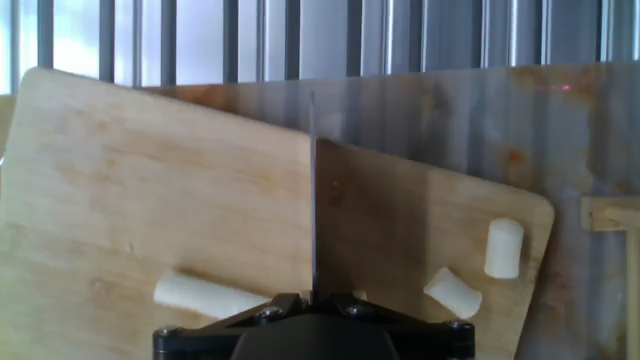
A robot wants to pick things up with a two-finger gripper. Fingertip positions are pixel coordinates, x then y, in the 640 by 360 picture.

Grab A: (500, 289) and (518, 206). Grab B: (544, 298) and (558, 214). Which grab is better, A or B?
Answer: A

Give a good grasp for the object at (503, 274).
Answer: [[467, 242], [533, 250]]

